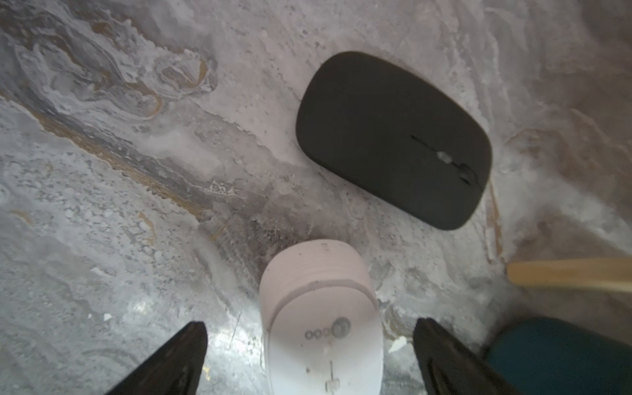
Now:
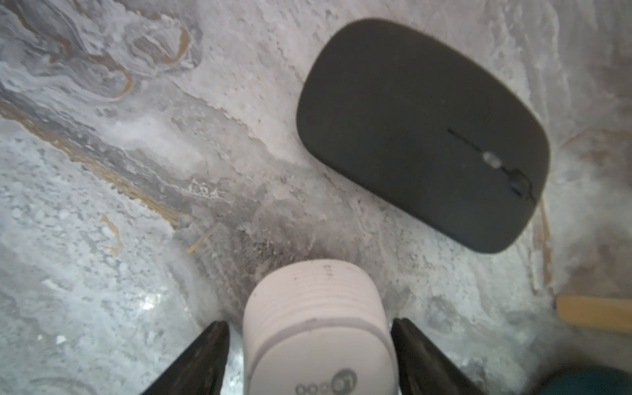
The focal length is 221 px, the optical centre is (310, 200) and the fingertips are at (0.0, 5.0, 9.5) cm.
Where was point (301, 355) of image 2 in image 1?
[308, 309]
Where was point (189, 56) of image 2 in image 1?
[207, 82]
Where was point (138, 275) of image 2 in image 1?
[170, 260]
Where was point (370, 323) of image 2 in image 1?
[359, 283]
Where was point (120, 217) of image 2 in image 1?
[154, 213]
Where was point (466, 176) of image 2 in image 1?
[426, 171]
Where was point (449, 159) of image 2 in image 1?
[412, 158]
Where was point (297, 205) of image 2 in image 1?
[297, 198]
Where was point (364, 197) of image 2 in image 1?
[351, 189]
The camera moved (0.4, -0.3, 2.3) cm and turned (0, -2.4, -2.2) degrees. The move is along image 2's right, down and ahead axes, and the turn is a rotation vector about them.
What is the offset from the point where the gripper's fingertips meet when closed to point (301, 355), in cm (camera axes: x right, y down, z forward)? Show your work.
In image 1: (308, 309)
Lens distortion: small
Without the rotation = (308, 309) rotated by (0, 2.4, 2.2) degrees = (313, 309)
Shift in y = 309 − 355 = -46 px
Pixels from centre = 309 − 200 = 109 px
Depth = (focal length × move down − pixels from centre × move ahead) ÷ shift = (221 × (-0.3) − 109 × 2.3) ÷ (-46) = (-66.3 − 250.7) ÷ (-46) = -317 ÷ (-46) = 6.9 cm
Right of the camera ≈ -0.3 cm
Down from the camera ≈ 4.5 cm
From the fingertips = (right, down, depth) − fingertips = (-0.3, 4.5, 6.9) − (0.0, 5.0, 9.5) = (-0.3, -0.5, -2.6) cm
Between the fingers? maybe
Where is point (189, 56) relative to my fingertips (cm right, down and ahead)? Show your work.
In image 1: (207, 82)
Lens distortion: small
Without the rotation = (207, 82) rotated by (0, 2.4, 2.2) degrees = (223, 80)
Shift in x = 223 − 189 = 34 px
Pixels from centre = 223 − 310 = -87 px
Depth = (focal length × move right − pixels from centre × move ahead) ÷ shift = (221 × 0.4 − (-87) × 2.3) ÷ 34 = (88.4 − (-200.1)) ÷ 34 = 288.5 ÷ 34 = 8.5 cm
Right of the camera ≈ -4.6 cm
Down from the camera ≈ -5.2 cm
From the fingertips = (right, down, depth) − fingertips = (-4.6, -5.2, 8.5) − (0.0, 5.0, 9.5) = (-4.6, -10.2, -1.0) cm
Between the fingers? no
